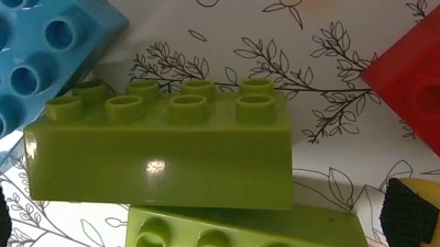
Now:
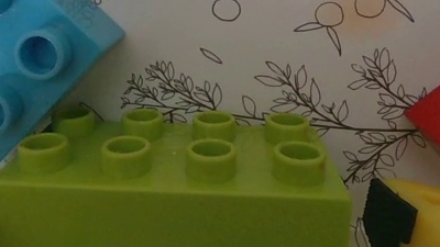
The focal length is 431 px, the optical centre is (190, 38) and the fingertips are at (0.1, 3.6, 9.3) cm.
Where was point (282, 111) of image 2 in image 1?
[257, 78]
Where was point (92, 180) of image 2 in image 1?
[100, 123]
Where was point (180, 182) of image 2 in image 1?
[165, 124]
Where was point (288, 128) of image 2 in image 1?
[255, 87]
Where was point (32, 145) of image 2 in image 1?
[55, 102]
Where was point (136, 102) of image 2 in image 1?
[141, 77]
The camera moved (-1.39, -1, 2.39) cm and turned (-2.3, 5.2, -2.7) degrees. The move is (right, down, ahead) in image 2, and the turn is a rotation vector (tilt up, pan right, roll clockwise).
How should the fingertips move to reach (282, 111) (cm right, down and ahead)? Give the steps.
Same point in image 1: (257, 78)
Lens distortion: small
Without the rotation = (257, 78) rotated by (2.3, -5.2, 2.7) degrees = (216, 62)
Parallax in x = 216 - 282 = -66 px
Pixels from centre = 216 - 190 = 26 px
Depth = (focal length * move right - pixels from centre * move ahead) / parallax = (431 * (-1.39) - 26 * 2.39) / (-66) = (-599.09 - 62.14) / (-66) = -661.23 / (-66) = 10.0 cm
Right of the camera = (x - centre x) * depth / focal length = (282 - 190) * 10.0 / 431 = 2.1 cm
Down from the camera = (y - centre y) * depth / focal length = (111 - 38) * 10.0 / 431 = 1.7 cm
From the fingertips = (right, down, depth) - fingertips = (2.1, 1.7, 10.0) - (0.1, 3.6, 9.3) = (2.0, -1.9, 0.7) cm
Is that point where the fingertips would close? maybe
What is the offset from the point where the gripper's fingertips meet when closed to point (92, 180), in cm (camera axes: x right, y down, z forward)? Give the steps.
Same point in image 1: (100, 123)
Lens distortion: small
Without the rotation = (100, 123) rotated by (2.3, -5.2, 2.7) degrees = (55, 102)
Parallax in y = 102 - 180 = -78 px
Pixels from centre = 102 - 38 = 64 px
Depth = (focal length * move down - pixels from centre * move ahead) / parallax = (431 * (-1) - 64 * 2.39) / (-78) = (-431 - 152.96) / (-78) = -583.96 / (-78) = 7.5 cm
Right of the camera = (x - centre x) * depth / focal length = (92 - 190) * 7.5 / 431 = -1.7 cm
Down from the camera = (y - centre y) * depth / focal length = (180 - 38) * 7.5 / 431 = 2.5 cm
From the fingertips = (right, down, depth) - fingertips = (-1.7, 2.5, 7.5) - (0.1, 3.6, 9.3) = (-1.8, -1.1, -1.8) cm
Is that point where the fingertips would close? maybe
